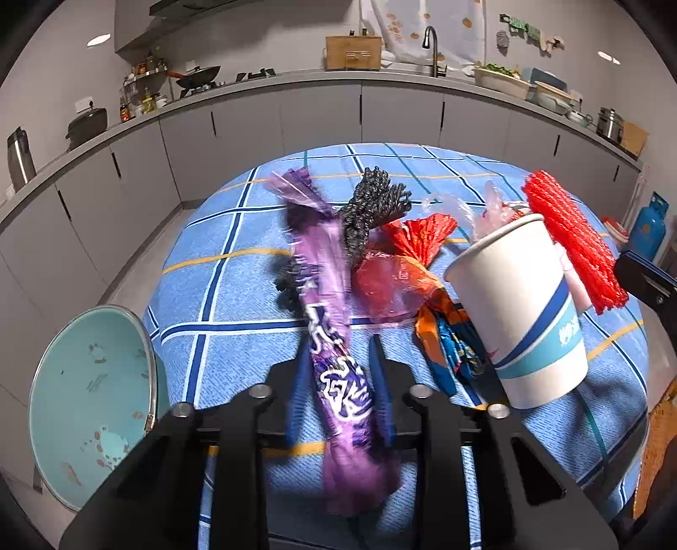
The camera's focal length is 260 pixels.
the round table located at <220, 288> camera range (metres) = 0.181
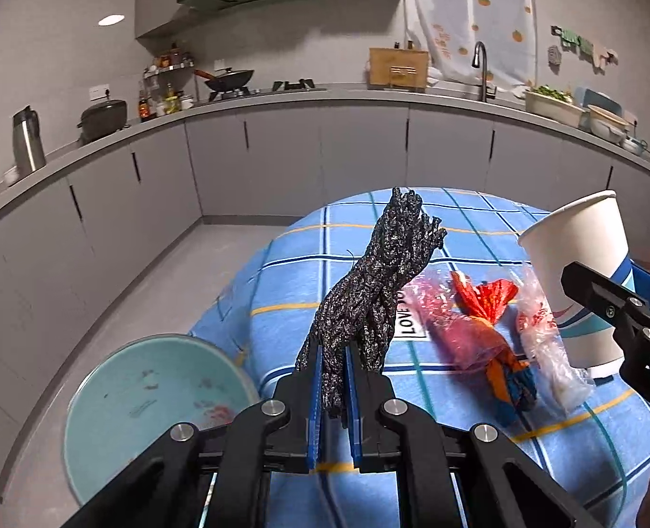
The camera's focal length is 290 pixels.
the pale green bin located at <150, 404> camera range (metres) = 0.289
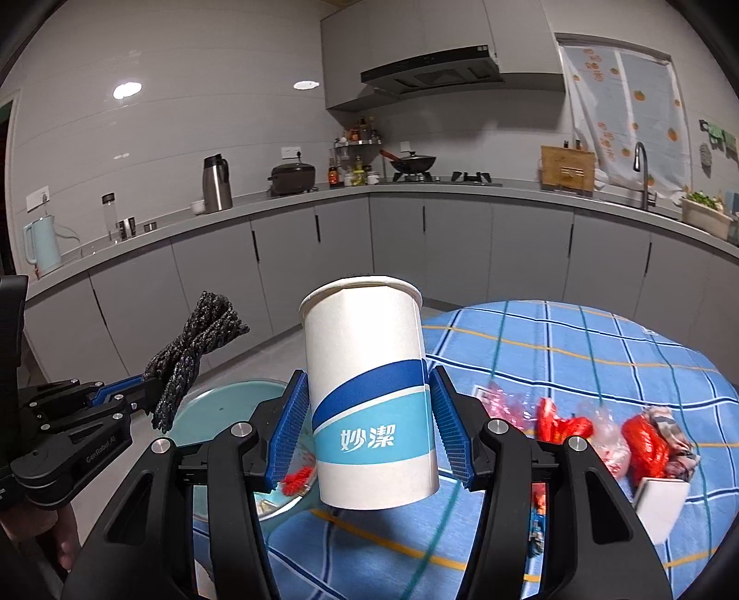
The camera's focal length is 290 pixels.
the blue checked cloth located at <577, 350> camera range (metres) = 0.335
